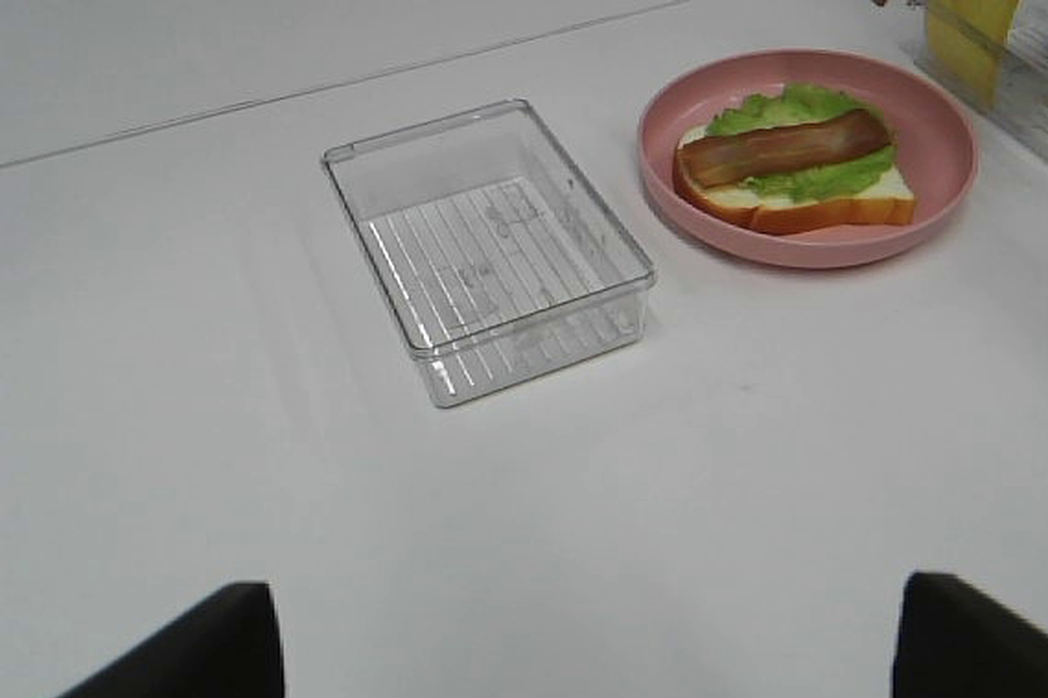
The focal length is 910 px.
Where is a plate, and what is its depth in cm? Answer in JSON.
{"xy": [934, 133], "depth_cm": 58.4}
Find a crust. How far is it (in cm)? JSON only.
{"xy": [850, 210], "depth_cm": 54.2}
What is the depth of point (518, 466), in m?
0.445
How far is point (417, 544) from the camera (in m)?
0.418
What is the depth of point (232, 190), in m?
0.602
